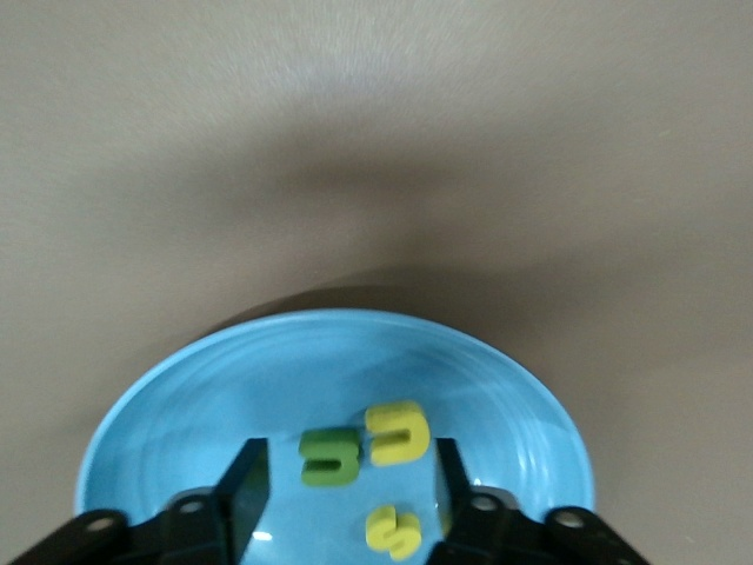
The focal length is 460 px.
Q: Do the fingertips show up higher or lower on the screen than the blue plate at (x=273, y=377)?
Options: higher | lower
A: lower
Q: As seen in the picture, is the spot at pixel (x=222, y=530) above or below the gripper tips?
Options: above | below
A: below
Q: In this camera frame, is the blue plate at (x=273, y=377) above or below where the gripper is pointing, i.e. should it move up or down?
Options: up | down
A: up
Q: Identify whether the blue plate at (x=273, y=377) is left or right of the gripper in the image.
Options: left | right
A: left
